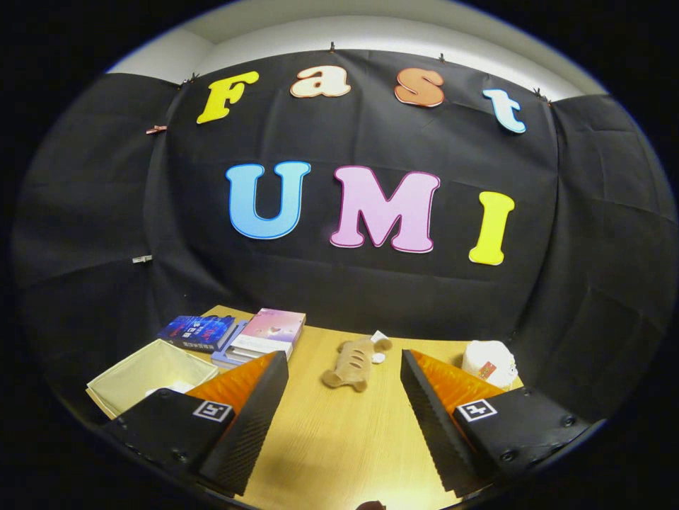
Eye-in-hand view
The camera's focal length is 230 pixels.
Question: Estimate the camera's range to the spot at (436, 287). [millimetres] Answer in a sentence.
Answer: From the viewpoint of this photo, the spot at (436, 287) is 779 millimetres away.

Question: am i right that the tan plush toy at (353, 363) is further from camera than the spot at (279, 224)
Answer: No

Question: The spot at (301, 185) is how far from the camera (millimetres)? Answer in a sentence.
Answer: The depth of the spot at (301, 185) is 765 millimetres.

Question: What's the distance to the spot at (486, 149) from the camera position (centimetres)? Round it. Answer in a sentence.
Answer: The distance between the lens and the spot at (486, 149) is 63 centimetres.

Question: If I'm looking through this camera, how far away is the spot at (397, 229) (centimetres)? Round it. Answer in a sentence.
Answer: The spot at (397, 229) is at a depth of 76 centimetres.

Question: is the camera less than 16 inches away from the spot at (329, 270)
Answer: No

